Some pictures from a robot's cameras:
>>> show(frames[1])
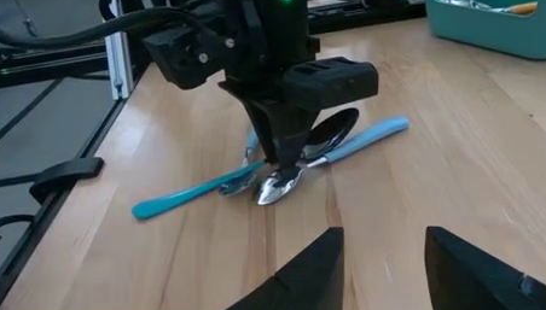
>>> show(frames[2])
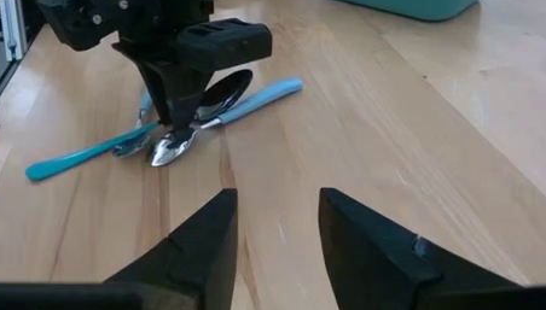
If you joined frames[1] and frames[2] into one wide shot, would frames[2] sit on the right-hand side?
yes

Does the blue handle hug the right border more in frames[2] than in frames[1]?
no

